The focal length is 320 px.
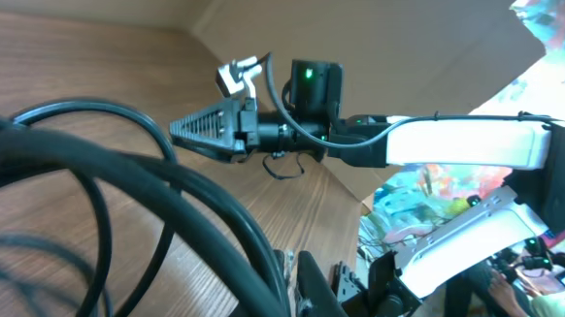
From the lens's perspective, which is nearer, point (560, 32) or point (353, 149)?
point (353, 149)

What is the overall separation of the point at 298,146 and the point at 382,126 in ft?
0.356

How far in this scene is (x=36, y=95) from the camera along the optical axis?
0.443 meters

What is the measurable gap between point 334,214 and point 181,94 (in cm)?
48.3

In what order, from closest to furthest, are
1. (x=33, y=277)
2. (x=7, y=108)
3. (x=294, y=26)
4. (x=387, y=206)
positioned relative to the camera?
(x=33, y=277) < (x=7, y=108) < (x=294, y=26) < (x=387, y=206)

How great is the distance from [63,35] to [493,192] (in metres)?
0.750

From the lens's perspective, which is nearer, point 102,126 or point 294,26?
point 102,126

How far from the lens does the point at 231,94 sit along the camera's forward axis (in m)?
0.400

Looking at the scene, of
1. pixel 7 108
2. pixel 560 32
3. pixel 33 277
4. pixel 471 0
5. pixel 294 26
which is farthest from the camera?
pixel 560 32

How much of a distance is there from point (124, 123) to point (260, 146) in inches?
10.88

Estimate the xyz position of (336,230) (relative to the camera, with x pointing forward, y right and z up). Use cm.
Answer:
(78.4, 13.5, -17.9)

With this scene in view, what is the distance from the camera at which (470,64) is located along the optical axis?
0.789 meters

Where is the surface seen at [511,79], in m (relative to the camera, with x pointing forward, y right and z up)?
(0.772, 0.582, 0.200)

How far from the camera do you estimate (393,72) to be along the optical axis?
0.853 m

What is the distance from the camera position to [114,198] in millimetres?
421

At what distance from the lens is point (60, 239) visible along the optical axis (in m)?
0.343

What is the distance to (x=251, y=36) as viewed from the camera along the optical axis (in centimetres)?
95.2

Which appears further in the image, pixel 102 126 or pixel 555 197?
pixel 102 126

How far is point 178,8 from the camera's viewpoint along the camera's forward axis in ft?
2.839

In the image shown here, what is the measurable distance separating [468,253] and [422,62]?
568 millimetres

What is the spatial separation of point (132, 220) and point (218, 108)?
0.191 meters

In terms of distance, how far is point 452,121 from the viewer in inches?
14.94

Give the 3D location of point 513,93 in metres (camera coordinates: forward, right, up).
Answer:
(1.858, 1.410, 0.398)
